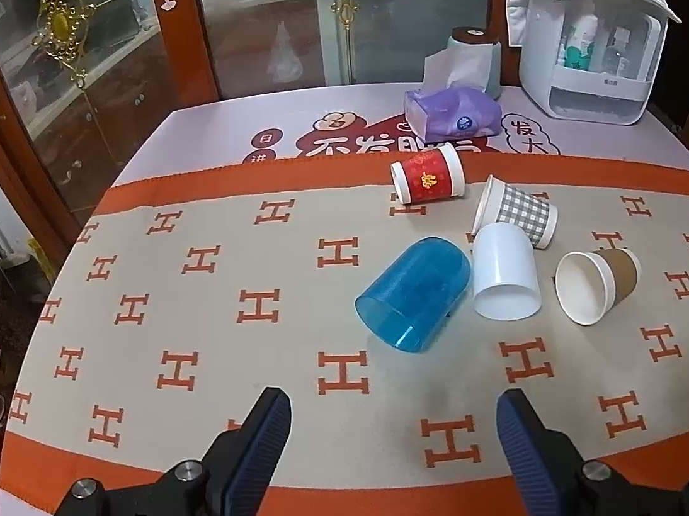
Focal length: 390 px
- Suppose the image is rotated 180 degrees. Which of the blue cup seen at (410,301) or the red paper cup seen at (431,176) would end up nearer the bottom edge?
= the red paper cup
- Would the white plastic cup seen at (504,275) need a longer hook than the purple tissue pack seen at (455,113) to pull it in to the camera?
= no
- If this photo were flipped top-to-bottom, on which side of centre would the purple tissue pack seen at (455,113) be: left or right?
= right
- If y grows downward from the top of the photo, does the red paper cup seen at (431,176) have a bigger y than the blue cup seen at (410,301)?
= no
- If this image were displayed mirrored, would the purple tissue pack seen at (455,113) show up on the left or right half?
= left
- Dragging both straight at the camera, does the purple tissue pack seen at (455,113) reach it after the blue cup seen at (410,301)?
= yes
